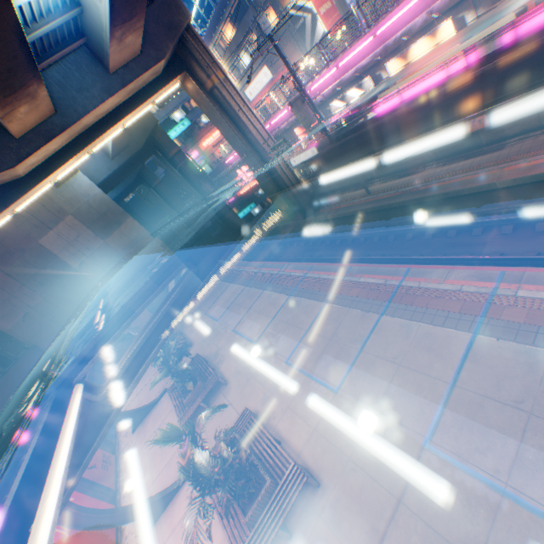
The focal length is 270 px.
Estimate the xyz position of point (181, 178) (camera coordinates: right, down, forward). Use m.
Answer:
(-10.27, -10.56, 30.86)

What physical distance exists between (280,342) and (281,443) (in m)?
4.43

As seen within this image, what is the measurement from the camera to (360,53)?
13023 millimetres

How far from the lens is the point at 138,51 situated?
1401 centimetres

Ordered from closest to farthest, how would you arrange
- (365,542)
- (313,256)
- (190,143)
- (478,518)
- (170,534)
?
(478,518), (365,542), (170,534), (313,256), (190,143)

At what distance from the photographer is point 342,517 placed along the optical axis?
6547mm

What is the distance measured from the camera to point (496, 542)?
480 centimetres

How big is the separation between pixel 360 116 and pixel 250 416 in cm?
985

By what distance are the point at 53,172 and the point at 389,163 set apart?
1843cm

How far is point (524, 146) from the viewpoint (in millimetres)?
11109

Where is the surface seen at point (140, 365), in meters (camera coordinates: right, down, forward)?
(-1.59, 1.13, 3.29)

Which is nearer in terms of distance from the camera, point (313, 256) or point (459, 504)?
point (459, 504)

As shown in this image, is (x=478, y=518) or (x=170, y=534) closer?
(x=478, y=518)

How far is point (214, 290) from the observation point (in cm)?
2439

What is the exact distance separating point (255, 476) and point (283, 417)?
2478mm

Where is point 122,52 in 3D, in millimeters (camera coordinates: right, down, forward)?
(-7147, -10527, 13031)

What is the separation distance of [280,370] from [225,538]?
5.39 metres

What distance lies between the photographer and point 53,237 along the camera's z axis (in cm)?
2089

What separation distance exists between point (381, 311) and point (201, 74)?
17259 mm

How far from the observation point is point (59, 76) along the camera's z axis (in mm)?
12688

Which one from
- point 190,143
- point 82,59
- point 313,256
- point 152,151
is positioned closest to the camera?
point 82,59

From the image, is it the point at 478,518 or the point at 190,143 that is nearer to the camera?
the point at 478,518

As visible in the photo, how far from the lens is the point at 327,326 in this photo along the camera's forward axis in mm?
11445
